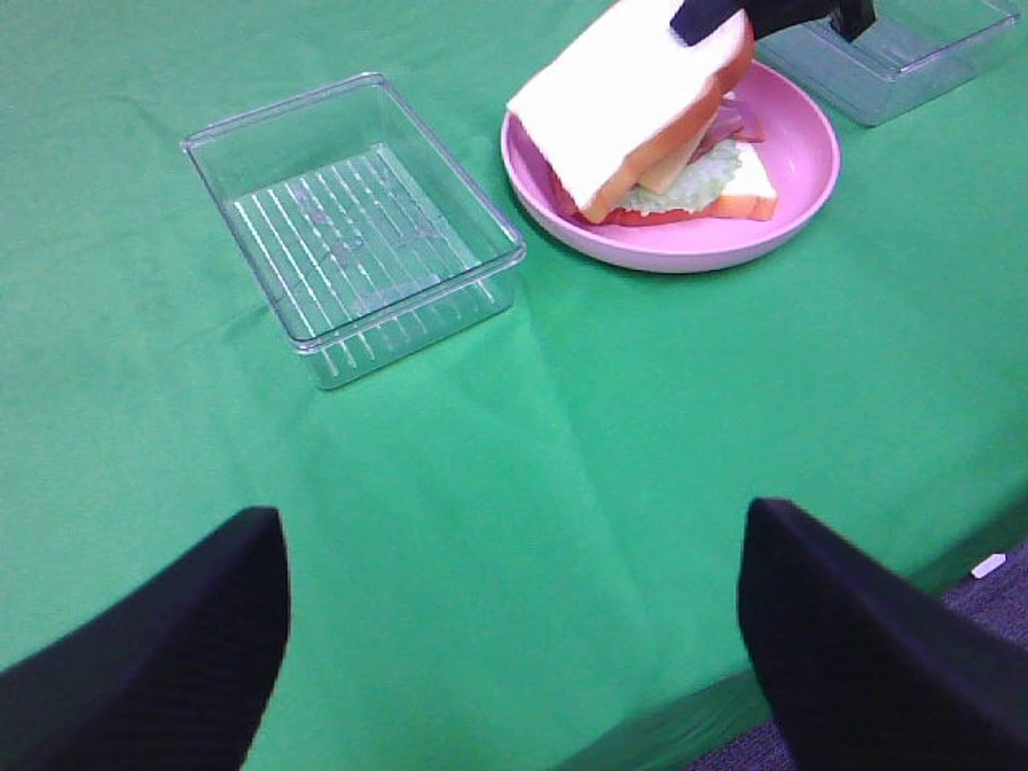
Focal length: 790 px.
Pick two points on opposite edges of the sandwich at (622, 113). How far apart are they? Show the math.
Physical span ≈ 15.4 cm
Opposite edges: (518, 119), (744, 107)
Span in the image = √((744 - 518)² + (119 - 107)²) = 226 px
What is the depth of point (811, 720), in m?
0.098
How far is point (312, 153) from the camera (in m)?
0.528
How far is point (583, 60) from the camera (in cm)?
46.9
